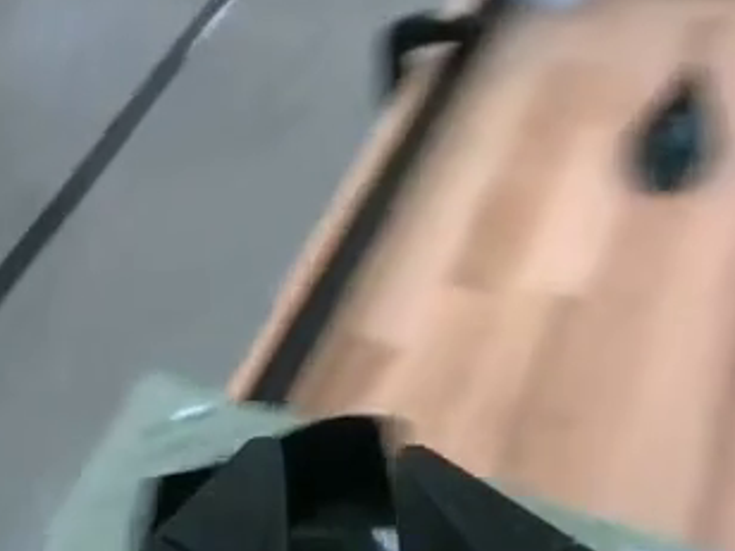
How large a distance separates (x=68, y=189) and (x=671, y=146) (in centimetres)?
167.3

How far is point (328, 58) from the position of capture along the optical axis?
6.727ft

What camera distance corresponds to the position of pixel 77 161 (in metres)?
1.950

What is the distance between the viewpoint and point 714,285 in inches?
18.93

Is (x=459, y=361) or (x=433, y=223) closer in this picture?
(x=459, y=361)

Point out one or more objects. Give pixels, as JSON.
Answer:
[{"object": "small dark plate", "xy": [337, 454]}]

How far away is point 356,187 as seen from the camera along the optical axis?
55.0cm

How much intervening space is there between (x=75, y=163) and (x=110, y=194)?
17.8cm

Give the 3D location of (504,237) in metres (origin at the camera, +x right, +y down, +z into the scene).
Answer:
(0.087, -0.024, 0.522)

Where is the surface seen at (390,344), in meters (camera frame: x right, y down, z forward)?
(0.013, 0.044, 0.483)

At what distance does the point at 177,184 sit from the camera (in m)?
1.851

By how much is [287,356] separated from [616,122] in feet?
0.935

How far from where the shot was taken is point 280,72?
2.039 m

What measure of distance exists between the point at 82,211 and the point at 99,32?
0.713 metres

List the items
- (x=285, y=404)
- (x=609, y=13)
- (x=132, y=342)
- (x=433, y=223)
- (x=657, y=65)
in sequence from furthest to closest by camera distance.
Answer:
(x=132, y=342) → (x=609, y=13) → (x=657, y=65) → (x=433, y=223) → (x=285, y=404)

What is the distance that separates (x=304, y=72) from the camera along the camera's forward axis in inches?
79.70

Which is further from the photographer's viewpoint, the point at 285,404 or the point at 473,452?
the point at 285,404

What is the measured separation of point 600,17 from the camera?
0.635 m
